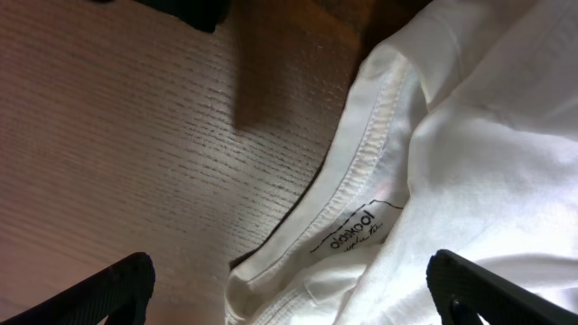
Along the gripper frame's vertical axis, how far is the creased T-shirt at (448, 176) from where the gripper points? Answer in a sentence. In the tool frame, the up-or-down offset from the tool line to the creased T-shirt is 18 millimetres up.
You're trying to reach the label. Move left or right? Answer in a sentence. Relative to the gripper, the label is on the right.
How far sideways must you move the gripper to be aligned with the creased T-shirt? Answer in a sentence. Taken left-right from the claw, the creased T-shirt is located 61 millimetres to the right.
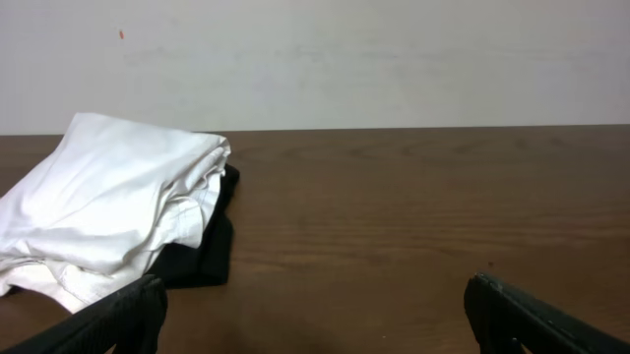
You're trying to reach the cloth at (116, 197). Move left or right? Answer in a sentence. Relative to the gripper, the cloth at (116, 197) is on the left.
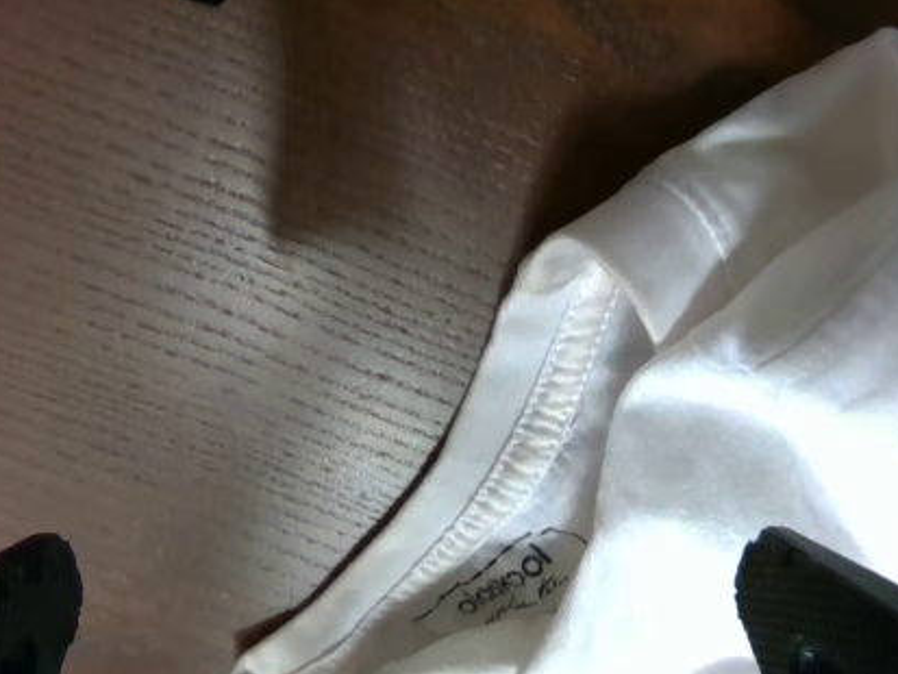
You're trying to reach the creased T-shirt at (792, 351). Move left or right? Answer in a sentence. Relative to the gripper, the creased T-shirt is on the right.
